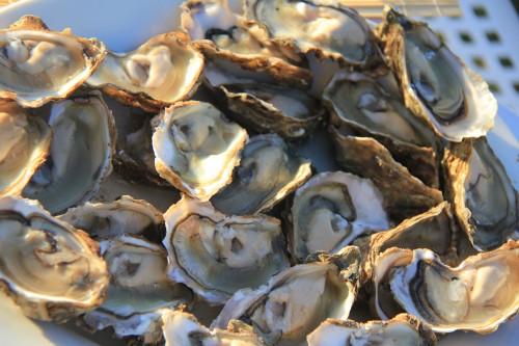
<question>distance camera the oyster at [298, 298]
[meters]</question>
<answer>0.553</answer>
